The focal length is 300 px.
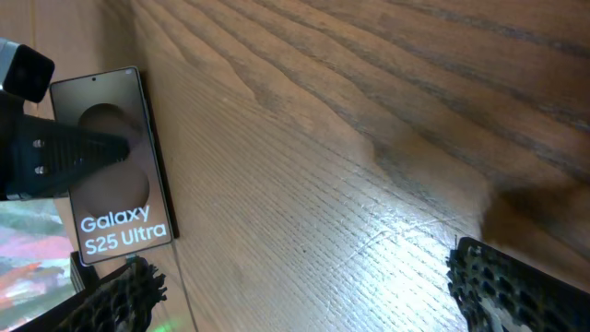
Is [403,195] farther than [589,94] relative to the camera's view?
Yes

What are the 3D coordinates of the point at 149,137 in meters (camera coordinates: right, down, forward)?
(-0.122, -0.023, 0.256)

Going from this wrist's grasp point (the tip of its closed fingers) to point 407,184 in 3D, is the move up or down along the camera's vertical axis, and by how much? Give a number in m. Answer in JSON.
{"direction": "up", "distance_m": 0.027}

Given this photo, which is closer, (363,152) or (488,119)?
(488,119)

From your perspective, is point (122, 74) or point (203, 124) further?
point (122, 74)

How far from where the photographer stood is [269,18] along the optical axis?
0.156 metres

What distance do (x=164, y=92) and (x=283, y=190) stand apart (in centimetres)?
14.7

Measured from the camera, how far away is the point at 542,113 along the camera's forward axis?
0.087 metres

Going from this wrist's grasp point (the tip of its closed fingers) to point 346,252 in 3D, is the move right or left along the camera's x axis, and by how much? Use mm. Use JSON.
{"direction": "right", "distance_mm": 25}

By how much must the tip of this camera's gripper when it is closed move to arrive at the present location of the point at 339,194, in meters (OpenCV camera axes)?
(0.022, -0.021, 0.043)

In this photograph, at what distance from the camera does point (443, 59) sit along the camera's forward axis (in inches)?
4.04

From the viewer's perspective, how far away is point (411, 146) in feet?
0.373

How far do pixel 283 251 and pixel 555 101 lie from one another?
13.4 cm

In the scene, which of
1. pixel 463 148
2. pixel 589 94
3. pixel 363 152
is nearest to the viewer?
pixel 589 94

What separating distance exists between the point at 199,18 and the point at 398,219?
177 mm

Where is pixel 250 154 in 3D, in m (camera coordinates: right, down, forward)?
(-0.025, -0.006, 0.179)

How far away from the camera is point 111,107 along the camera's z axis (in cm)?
25.7

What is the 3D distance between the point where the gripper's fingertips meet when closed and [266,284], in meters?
0.096

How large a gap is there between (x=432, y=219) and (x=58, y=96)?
30.3cm

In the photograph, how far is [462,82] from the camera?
100mm

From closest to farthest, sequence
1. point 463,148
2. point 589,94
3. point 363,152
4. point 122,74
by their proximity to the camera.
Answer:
point 589,94 → point 463,148 → point 363,152 → point 122,74

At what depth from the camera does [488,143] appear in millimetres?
97

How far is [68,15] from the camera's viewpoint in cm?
41.0

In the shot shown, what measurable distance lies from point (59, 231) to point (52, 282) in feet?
0.626

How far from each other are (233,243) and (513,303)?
161mm

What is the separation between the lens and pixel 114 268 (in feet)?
1.314

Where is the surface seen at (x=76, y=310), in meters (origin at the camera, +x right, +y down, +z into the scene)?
(-0.048, 0.032, 0.066)
